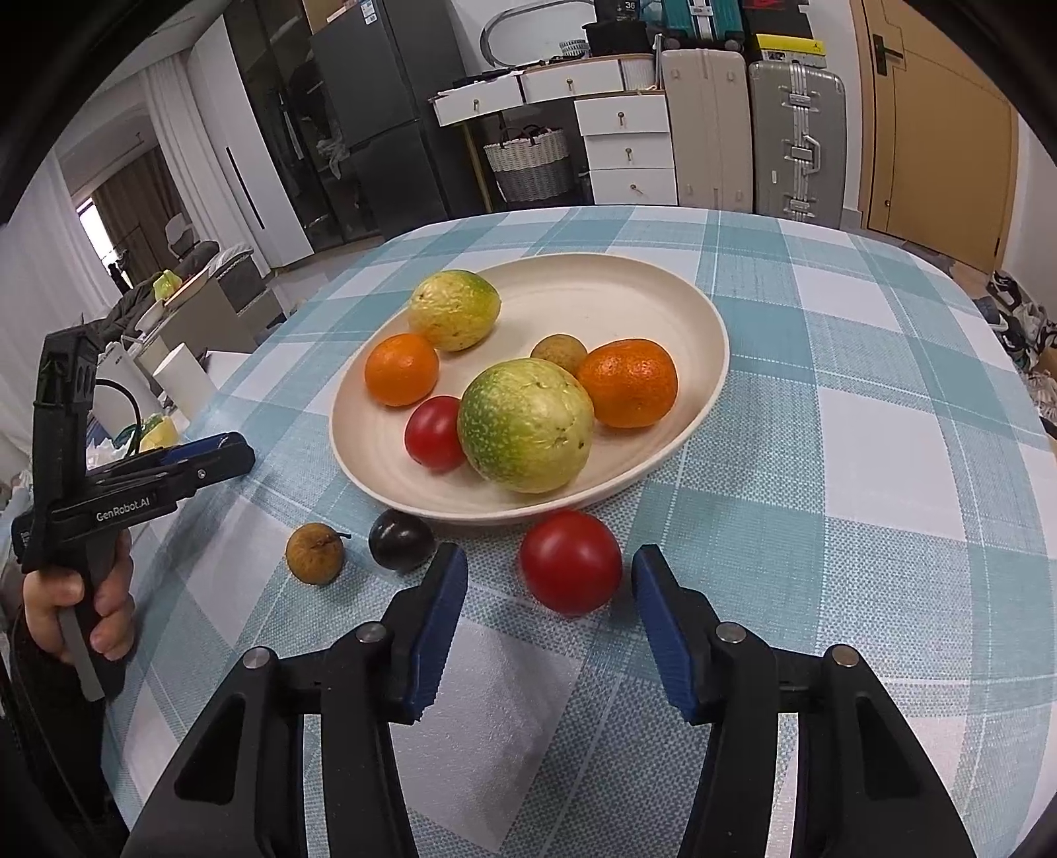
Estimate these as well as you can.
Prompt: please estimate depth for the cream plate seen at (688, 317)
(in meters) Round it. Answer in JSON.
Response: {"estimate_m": 0.20}

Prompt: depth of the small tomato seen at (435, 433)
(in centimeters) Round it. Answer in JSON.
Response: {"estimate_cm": 17}

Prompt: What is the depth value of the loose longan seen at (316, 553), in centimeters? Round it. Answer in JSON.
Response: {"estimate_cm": 15}

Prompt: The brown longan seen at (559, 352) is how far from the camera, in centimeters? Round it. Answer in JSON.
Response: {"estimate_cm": 18}

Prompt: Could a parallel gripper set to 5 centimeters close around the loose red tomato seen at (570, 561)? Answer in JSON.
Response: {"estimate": true}

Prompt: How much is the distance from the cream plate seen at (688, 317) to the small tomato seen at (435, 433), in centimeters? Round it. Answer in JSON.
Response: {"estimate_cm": 15}

